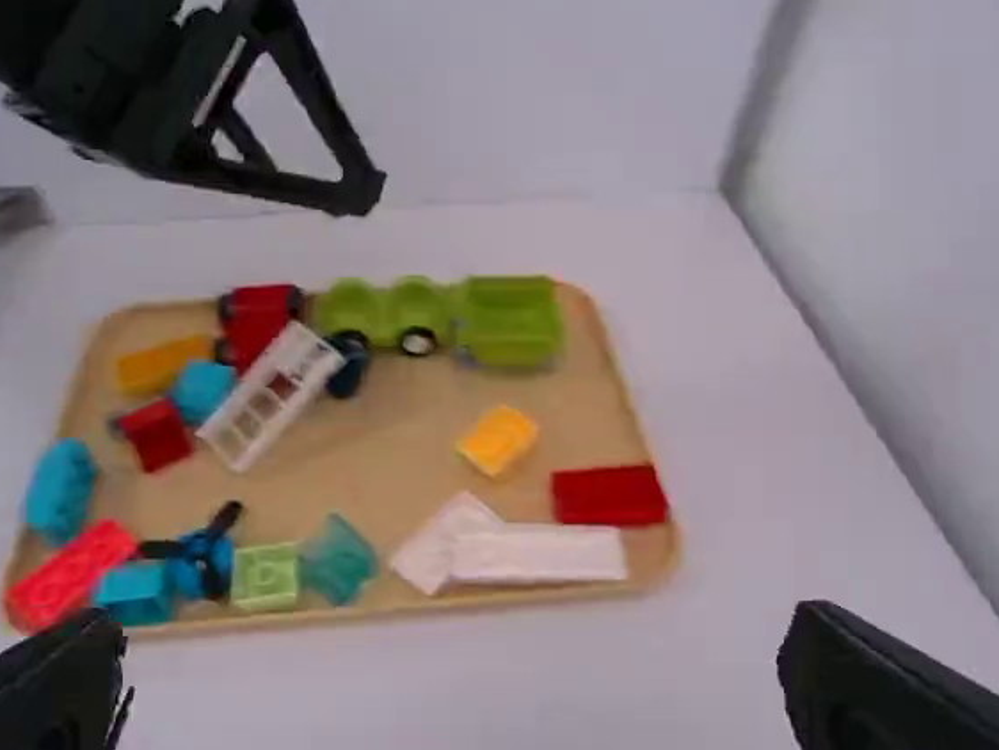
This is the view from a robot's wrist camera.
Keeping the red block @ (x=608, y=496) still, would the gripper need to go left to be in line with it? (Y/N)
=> N
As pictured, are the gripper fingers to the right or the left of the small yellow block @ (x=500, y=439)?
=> left
